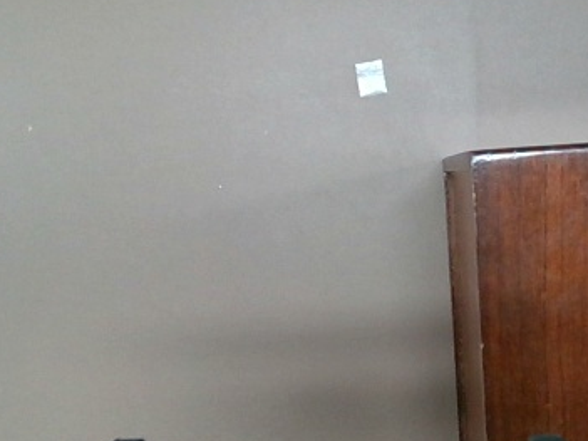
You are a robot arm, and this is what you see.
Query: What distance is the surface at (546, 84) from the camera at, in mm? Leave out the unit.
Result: 549
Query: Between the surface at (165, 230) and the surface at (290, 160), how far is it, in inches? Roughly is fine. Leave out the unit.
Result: 5
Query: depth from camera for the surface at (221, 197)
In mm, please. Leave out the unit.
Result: 597
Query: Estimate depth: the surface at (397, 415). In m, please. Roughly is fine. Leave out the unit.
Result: 0.59
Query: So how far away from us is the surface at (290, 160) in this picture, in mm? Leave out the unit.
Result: 585
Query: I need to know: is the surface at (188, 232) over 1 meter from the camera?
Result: no
